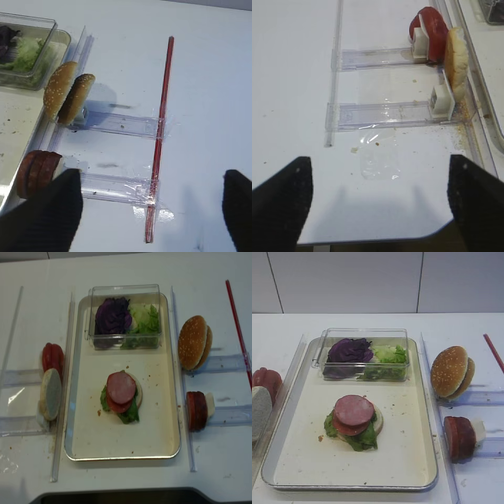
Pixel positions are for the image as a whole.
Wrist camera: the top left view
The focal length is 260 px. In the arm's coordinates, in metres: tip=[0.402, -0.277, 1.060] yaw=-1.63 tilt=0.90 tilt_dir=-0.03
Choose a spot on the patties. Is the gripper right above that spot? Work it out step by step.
Patties: pixel (36, 172)
Spot straight below the gripper: (156, 239)
Offset right in the image ≈ -0.150 m
Offset up in the image ≈ 0.069 m
Image right, in the arm's axes = (cos(yaw), sin(yaw)) = (cos(-1.63), sin(-1.63)) = (-0.059, -0.998)
Image up, in the arm's axes = (-sin(yaw), cos(yaw)) = (0.998, -0.059)
Move = offset right * image right + offset up * image up = -0.150 * (-0.059, -0.998) + 0.069 * (0.998, -0.059) = (0.078, 0.146) m
New position = tip + move = (0.402, -0.277) + (0.078, 0.146) = (0.480, -0.131) m
Distance to move = sqrt(0.078^2 + 0.146^2) = 0.166 m
Lined up (within 0.02 m)? 0.166 >= 0.02, so no
